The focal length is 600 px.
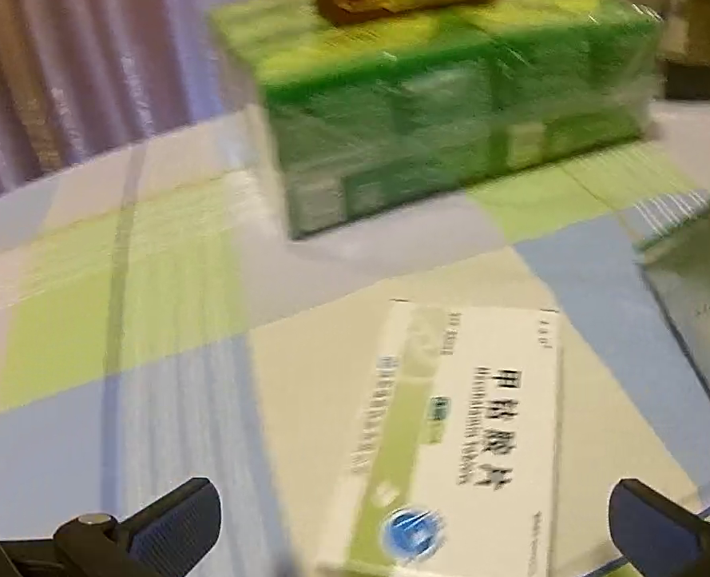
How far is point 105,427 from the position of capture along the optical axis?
0.25 metres

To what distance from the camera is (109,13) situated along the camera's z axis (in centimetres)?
108.0

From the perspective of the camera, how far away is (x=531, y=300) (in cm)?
27.8

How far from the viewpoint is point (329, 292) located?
0.990 ft

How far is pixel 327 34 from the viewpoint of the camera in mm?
335

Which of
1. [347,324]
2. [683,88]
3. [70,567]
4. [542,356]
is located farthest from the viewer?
[683,88]

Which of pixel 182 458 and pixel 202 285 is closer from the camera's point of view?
pixel 182 458

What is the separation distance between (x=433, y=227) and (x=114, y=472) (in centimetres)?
20.9

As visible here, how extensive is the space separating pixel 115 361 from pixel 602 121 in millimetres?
328

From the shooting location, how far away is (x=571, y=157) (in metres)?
0.38

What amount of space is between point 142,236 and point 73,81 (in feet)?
3.18

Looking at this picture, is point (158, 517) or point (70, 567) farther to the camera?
point (158, 517)

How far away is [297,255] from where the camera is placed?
329 millimetres

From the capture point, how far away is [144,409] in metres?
0.26

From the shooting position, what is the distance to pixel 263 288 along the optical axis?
1.023 feet

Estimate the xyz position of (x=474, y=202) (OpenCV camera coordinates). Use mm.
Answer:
(70, -51, 346)

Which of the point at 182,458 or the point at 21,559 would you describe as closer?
the point at 21,559

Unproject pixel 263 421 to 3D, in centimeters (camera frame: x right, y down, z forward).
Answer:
(-3.9, 5.5, 24.4)

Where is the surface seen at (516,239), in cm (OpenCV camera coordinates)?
(8.6, -2.7, 31.4)

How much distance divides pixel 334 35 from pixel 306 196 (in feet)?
0.33

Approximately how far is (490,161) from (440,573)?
25.6 cm

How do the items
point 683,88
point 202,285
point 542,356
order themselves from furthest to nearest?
point 683,88
point 202,285
point 542,356

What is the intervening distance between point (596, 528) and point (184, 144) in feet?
1.37
